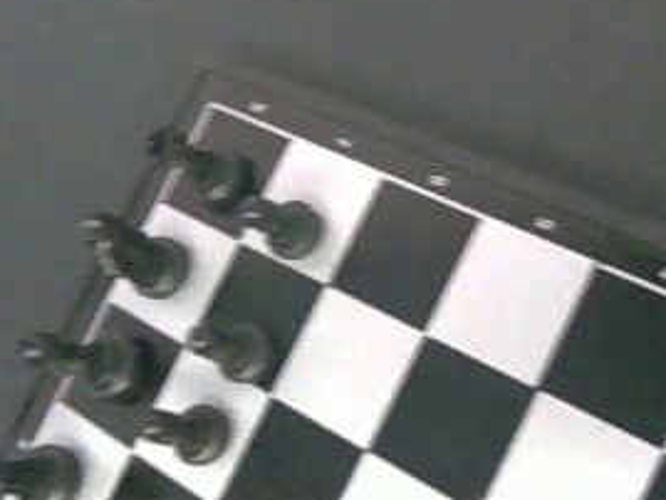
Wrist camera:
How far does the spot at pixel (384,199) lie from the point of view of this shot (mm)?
252 millimeters.
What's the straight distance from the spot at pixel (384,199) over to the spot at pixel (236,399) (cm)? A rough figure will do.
6 centimeters.
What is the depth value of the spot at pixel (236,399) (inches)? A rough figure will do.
10 inches.
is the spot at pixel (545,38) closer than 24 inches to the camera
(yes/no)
Yes.
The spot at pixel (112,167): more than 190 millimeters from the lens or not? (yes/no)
Yes.
